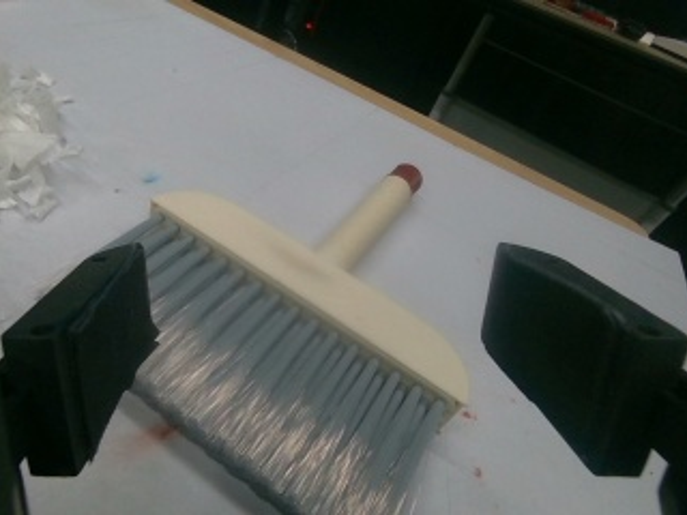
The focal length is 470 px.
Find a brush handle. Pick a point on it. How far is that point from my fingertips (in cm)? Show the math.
Where the fingertips would meet: pixel (317, 293), depth ≈ 11.2 cm
Brush handle: pixel (361, 228), depth ≈ 26.9 cm
Forward = object depth − fingertip depth = 26.9 − 11.2 = 15.7 cm
Right of the fingertips ≈ 3.8 cm
Down from the fingertips ≈ -2.6 cm
Distance = √(forward² + right² + down²) = √(15.7² + 3.8² + (-2.6)²) = 16.4 cm
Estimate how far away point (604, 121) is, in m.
1.39
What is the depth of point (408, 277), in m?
0.26
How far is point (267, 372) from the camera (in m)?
0.17
